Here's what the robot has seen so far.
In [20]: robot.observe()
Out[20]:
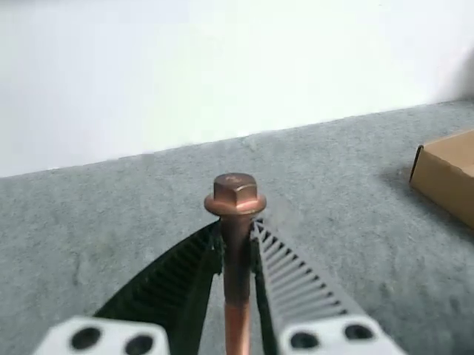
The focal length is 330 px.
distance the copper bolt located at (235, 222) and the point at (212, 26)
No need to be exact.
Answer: around 35 cm
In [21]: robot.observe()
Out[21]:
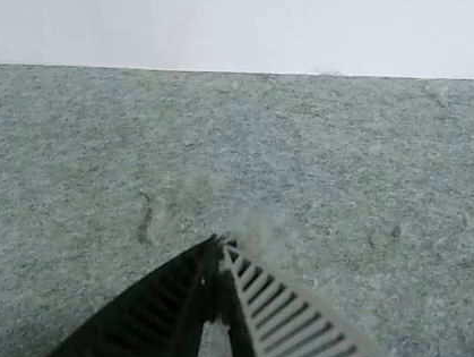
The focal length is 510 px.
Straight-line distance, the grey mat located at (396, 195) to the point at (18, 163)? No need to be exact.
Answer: around 25 cm
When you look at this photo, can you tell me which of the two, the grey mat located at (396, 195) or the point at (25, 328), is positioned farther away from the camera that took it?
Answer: the grey mat located at (396, 195)
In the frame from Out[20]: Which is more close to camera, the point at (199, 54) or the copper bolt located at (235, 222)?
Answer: the copper bolt located at (235, 222)
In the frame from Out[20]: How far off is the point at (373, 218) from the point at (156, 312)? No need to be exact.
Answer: around 29 cm
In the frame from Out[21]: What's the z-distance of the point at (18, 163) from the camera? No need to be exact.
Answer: around 35 cm
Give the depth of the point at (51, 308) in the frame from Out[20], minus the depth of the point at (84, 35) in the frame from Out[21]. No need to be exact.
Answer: -18 cm
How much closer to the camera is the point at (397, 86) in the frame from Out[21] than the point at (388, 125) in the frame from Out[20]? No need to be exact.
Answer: 7 cm
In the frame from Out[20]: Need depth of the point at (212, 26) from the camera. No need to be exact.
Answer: around 41 cm
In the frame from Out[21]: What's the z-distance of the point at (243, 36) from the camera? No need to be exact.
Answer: around 44 cm
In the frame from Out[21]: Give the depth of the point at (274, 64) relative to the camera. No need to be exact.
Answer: around 45 cm
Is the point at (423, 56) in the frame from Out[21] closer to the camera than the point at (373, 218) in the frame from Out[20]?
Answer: no
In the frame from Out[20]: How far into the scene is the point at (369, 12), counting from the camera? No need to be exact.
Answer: around 45 cm
